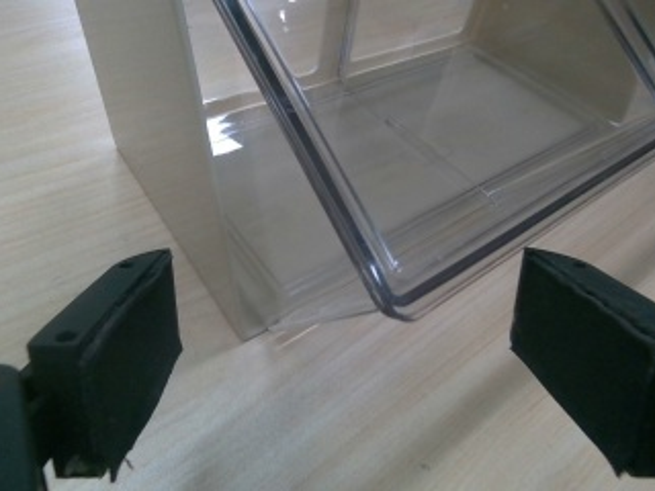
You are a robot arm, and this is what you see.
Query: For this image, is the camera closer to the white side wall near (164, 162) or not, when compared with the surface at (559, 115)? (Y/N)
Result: Y
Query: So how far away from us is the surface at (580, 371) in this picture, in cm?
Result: 8.0cm
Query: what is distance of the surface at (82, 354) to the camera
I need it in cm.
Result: 6.2cm
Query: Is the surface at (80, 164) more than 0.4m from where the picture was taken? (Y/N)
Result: N
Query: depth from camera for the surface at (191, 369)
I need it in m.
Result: 0.149m
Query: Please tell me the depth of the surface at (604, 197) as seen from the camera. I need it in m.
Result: 0.238m
